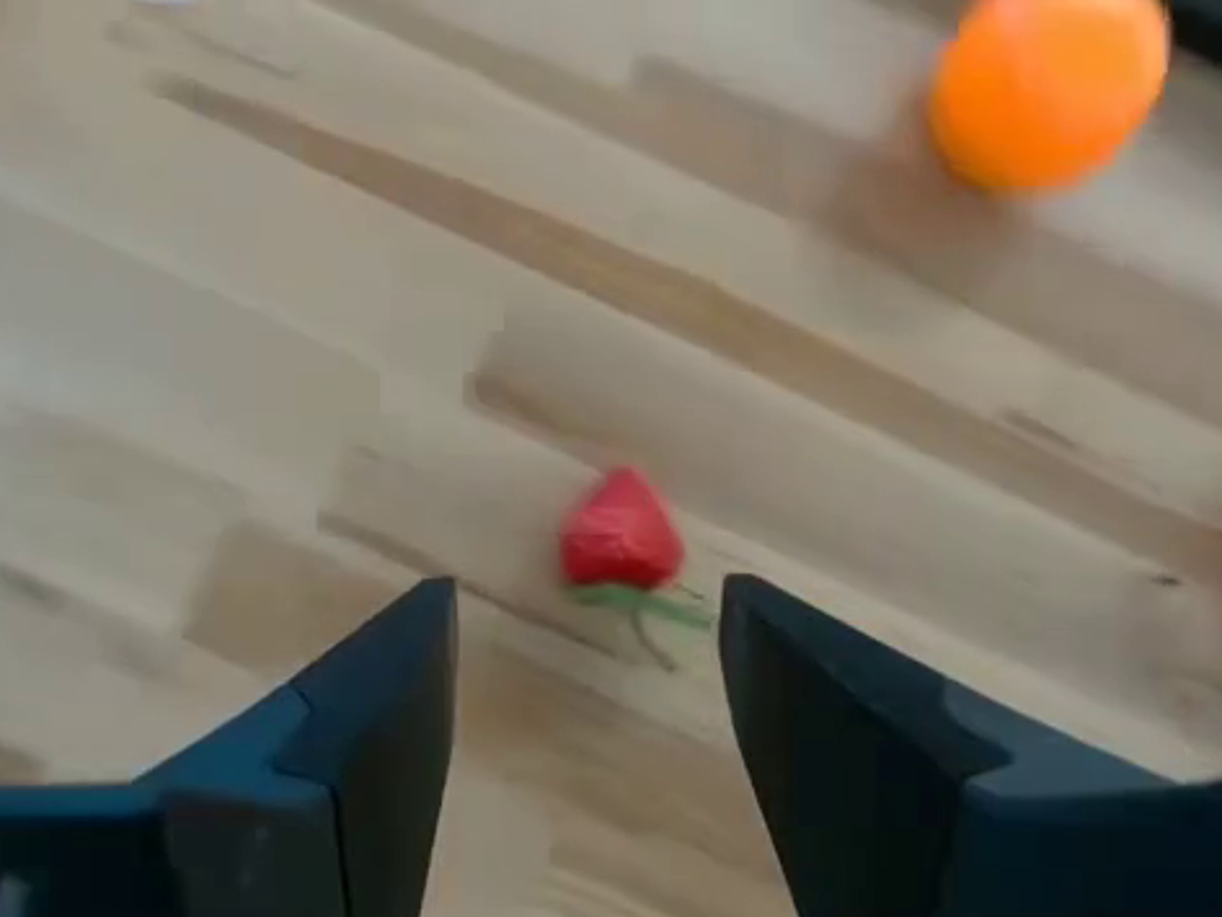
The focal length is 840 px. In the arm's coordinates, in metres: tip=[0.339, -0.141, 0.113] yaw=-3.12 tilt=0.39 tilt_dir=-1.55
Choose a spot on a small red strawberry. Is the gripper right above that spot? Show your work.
Small red strawberry: pixel (621, 538)
Going straight down, the gripper lands at: (555, 553)
Error right in the picture ~ 0.016 m
Error up in the picture ~ 0.005 m
Picture right, in the arm's axes = (cos(yaw), sin(yaw)) = (cos(-3.12), sin(-3.12)) = (-1.000, -0.022)
Picture up, in the arm's axes = (-sin(yaw), cos(yaw)) = (0.022, -1.000)
Move = error right * picture right + error up * picture up = 0.016 * (-1.000, -0.022) + 0.005 * (0.022, -1.000) = (-0.016, -0.005) m
Goal = tip + move = (0.339, -0.141) + (-0.016, -0.005) = (0.323, -0.146) m
Distance to move = sqrt((-0.016)**2 + (-0.005)**2) = 0.017 m
Lined up (within 0.02 m)? 0.017 < 0.02, so yes
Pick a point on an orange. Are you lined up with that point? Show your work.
Orange: pixel (1045, 89)
Going straight down, the gripper lands at: (555, 553)
Error right in the picture ~ 0.117 m
Error up in the picture ~ 0.114 m
Picture right, in the arm's axes = (cos(yaw), sin(yaw)) = (cos(-3.12), sin(-3.12)) = (-1.000, -0.022)
Picture up, in the arm's axes = (-sin(yaw), cos(yaw)) = (0.022, -1.000)
Move = error right * picture right + error up * picture up = 0.117 * (-1.000, -0.022) + 0.114 * (0.022, -1.000) = (-0.114, -0.117) m
Goal = tip + move = (0.339, -0.141) + (-0.114, -0.117) = (0.225, -0.258) m
Distance to move = sqrt((-0.114)**2 + (-0.117)**2) = 0.163 m
Lined up (within 0.02 m)? 0.163 >= 0.02, so no
